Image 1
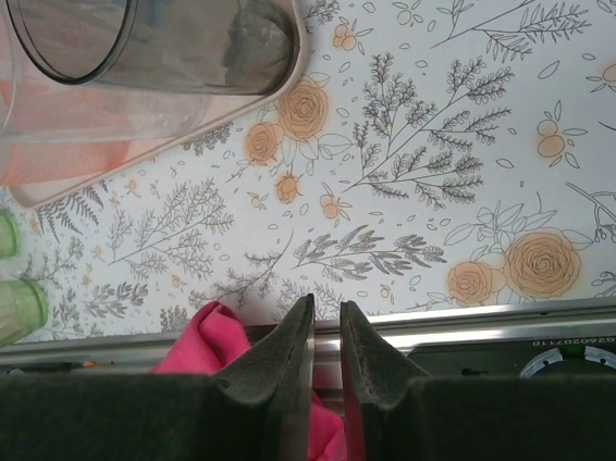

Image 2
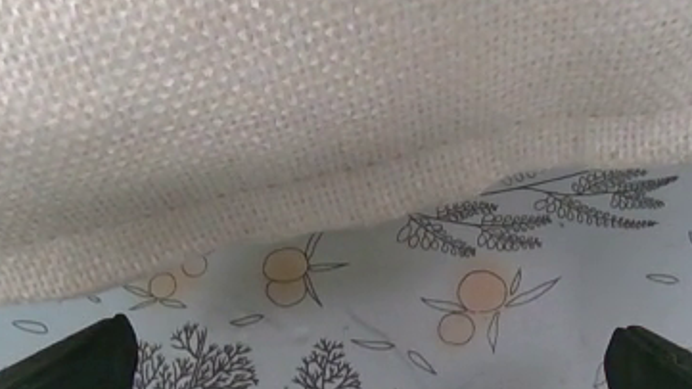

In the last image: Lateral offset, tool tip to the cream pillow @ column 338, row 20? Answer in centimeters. left: 0.3
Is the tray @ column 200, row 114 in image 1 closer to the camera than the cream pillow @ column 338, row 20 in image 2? No
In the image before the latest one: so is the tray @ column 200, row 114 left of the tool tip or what Yes
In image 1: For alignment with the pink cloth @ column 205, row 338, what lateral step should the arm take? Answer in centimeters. left: 9.2
